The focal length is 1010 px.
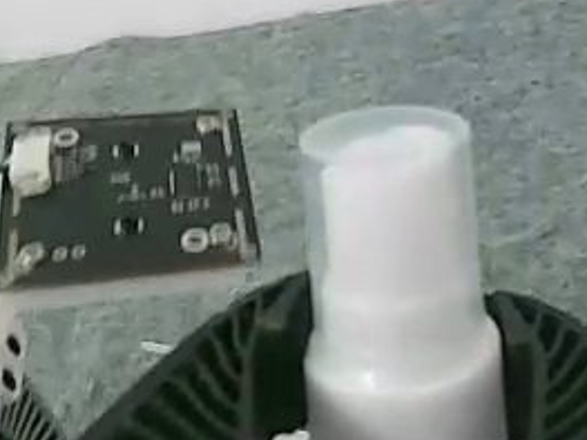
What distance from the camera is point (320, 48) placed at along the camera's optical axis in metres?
0.41

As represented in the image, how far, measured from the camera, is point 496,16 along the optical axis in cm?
38.5

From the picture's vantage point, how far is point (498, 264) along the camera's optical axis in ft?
1.02

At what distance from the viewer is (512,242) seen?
314mm

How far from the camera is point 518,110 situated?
1.138 feet

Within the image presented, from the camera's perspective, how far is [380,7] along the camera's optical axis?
41.8 centimetres

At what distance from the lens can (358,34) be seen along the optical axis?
410 mm

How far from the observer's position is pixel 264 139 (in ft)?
1.27

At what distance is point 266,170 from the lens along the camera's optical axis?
0.38 m

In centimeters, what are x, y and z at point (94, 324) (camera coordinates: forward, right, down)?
(34.6, -6.3, 3.3)
